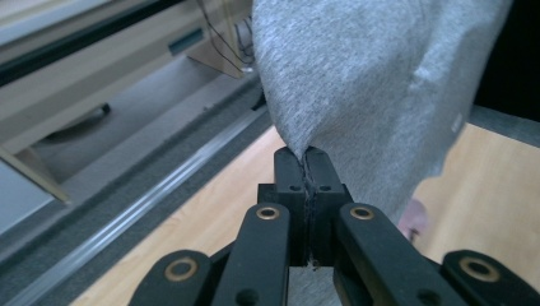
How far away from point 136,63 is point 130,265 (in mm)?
1086

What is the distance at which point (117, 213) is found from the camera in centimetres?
121.1

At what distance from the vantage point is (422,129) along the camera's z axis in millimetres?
164

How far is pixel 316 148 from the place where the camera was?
0.12m

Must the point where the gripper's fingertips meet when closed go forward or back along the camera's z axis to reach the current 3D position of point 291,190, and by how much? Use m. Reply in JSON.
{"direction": "back", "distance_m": 0.030}

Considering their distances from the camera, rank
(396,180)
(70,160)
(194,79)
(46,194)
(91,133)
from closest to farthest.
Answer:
1. (396,180)
2. (46,194)
3. (70,160)
4. (91,133)
5. (194,79)

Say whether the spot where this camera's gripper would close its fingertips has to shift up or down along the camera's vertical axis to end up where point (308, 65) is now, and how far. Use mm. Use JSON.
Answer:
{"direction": "up", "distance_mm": 41}

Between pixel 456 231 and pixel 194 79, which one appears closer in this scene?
pixel 456 231

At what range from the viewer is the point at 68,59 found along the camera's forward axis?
105.5 centimetres

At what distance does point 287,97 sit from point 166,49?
1417 millimetres

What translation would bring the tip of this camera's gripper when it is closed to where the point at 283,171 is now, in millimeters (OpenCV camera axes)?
(-5, -1, -20)

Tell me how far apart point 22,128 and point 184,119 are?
69.9 cm

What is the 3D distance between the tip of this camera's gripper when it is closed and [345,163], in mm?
46

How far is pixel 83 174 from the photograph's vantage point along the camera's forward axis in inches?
54.53

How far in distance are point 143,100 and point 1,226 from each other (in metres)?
0.92

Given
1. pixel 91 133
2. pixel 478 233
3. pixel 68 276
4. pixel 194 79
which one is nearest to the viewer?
pixel 478 233

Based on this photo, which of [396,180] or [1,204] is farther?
[1,204]

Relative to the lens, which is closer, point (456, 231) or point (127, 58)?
point (456, 231)

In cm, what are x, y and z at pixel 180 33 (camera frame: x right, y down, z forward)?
(-44.4, -58.7, 135.4)

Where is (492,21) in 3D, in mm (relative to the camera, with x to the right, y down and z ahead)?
(134, -80, 166)

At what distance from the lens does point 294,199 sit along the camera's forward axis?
0.08 m

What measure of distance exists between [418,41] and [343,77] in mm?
67

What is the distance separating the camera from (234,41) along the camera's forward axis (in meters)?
1.65

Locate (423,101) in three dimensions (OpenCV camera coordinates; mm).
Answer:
(89, -30, 160)

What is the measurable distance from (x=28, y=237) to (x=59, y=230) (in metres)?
0.13

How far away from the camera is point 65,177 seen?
4.537 ft

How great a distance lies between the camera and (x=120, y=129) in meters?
1.57
